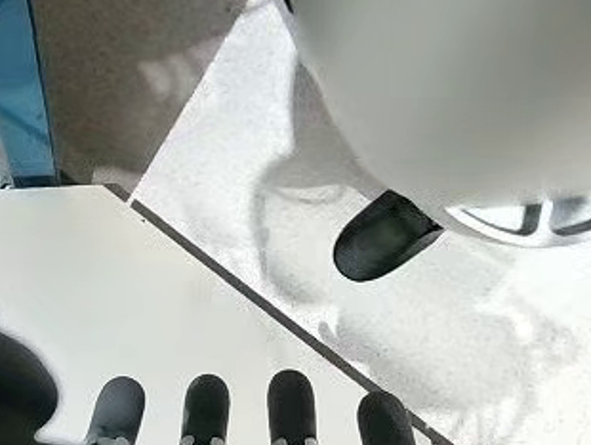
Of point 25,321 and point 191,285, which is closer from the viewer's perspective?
point 25,321

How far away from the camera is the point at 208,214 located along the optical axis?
66.4cm

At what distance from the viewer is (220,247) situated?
664 mm

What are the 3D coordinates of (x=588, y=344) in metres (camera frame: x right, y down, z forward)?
(0.281, 0.122, 0.622)

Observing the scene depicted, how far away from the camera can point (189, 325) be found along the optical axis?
1.500ft

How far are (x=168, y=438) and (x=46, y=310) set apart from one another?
0.110m

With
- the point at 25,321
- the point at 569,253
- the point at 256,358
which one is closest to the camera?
the point at 25,321

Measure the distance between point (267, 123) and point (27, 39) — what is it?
29.7 cm

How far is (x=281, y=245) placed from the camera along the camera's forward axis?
65.6 centimetres

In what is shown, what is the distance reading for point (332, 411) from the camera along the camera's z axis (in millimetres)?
487

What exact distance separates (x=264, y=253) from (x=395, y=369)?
18.9cm

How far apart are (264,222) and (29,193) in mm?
264

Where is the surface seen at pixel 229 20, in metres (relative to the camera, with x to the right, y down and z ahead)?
(-0.071, -0.208, 0.645)

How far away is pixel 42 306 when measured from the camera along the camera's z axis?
352 millimetres

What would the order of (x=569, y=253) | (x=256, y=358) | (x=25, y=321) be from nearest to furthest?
(x=25, y=321), (x=256, y=358), (x=569, y=253)

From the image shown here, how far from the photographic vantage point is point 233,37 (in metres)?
0.646

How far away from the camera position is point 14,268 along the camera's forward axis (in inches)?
14.36

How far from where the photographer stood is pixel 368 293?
25.49 inches

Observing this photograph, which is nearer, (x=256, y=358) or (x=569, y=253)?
(x=256, y=358)

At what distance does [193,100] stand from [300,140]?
12.6 centimetres

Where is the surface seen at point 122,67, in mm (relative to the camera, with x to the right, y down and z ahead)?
(-193, -170, 667)

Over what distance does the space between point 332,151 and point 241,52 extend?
14.2 cm

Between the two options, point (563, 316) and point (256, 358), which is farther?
point (563, 316)
